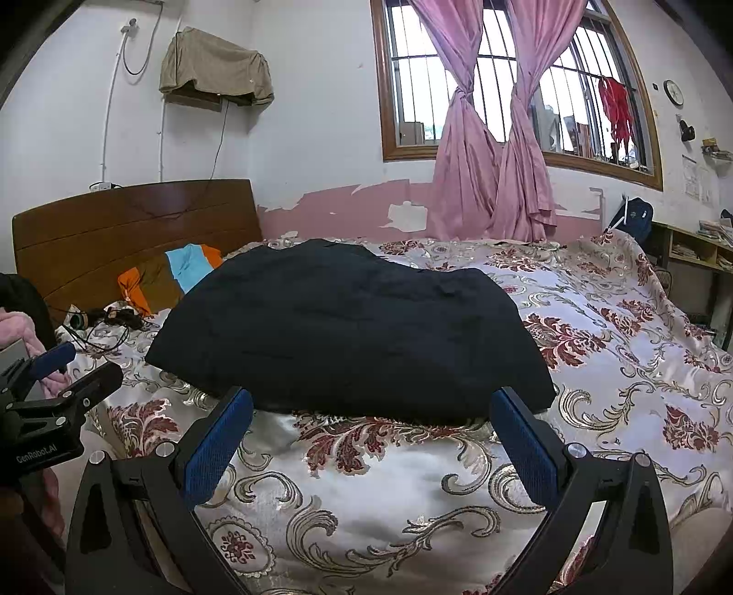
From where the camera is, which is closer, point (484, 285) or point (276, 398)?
point (276, 398)

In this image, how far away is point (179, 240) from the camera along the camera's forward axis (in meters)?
1.073

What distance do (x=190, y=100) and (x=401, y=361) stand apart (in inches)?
69.08

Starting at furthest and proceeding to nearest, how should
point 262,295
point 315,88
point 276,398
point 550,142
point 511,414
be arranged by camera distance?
1. point 315,88
2. point 550,142
3. point 262,295
4. point 276,398
5. point 511,414

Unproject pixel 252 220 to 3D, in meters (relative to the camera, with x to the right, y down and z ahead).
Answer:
(-0.726, -0.555, 1.604)

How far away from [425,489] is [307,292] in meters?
0.262

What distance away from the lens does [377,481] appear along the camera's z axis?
0.216 m

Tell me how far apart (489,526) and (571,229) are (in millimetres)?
1557

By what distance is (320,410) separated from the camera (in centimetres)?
30.4

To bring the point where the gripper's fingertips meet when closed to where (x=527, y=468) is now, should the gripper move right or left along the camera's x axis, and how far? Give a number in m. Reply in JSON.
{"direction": "right", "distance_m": 0.050}

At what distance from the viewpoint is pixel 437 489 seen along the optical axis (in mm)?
198

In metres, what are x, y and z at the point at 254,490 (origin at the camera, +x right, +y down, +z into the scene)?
(-0.112, 0.179, 0.218)

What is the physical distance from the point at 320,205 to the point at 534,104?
4.647 feet

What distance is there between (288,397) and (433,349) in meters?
0.165

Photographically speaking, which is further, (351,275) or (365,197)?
(365,197)

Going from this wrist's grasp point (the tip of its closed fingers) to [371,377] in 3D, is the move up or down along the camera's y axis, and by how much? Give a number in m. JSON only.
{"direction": "down", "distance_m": 0.032}

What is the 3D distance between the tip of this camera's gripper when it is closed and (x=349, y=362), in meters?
0.155

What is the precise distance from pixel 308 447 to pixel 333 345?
11.1cm

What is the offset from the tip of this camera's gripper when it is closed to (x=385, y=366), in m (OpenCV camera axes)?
(0.016, 0.021, 0.147)

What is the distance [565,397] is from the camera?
257mm

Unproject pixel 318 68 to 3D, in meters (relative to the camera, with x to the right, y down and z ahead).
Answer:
(-0.309, -1.489, 1.254)

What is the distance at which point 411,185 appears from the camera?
140.2 cm

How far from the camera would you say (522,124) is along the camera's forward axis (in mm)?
1066

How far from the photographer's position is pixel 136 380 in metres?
0.326

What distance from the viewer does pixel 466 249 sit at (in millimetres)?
1104

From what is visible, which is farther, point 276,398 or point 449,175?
point 449,175

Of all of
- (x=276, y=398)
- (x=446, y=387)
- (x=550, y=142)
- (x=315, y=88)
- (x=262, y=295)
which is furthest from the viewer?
(x=315, y=88)
